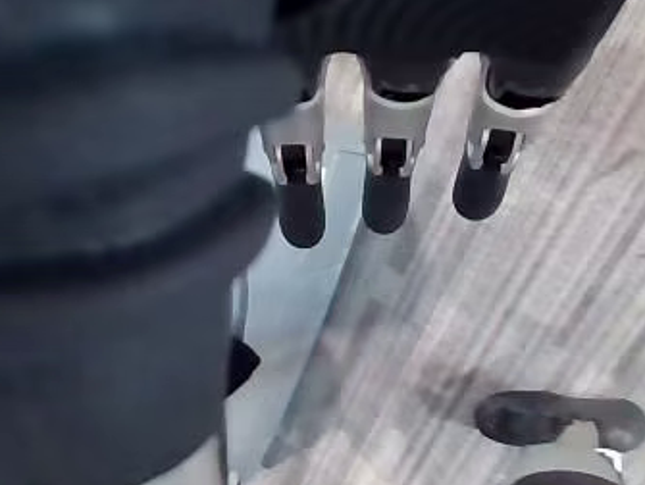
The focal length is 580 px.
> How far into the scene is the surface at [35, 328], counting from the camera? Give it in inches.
1.9 inches.
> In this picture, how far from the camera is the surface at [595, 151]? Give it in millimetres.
601 millimetres.
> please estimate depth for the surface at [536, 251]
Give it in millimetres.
642 millimetres.
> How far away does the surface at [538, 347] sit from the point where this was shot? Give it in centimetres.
64.9 centimetres.
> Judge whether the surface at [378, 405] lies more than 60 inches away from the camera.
Nope.
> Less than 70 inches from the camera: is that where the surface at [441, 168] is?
Yep.
